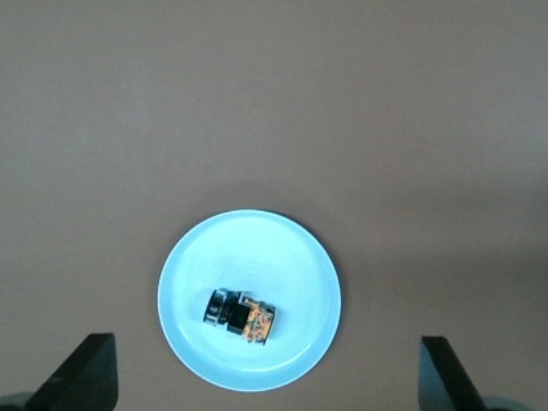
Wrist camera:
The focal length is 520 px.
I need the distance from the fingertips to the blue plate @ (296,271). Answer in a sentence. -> The blue plate is 0.367 m away.
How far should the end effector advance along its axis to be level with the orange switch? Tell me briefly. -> Close to 0.333 m.
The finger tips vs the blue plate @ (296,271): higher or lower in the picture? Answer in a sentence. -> The finger tips are lower in the picture.
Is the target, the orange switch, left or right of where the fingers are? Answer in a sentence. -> I'm going with left.
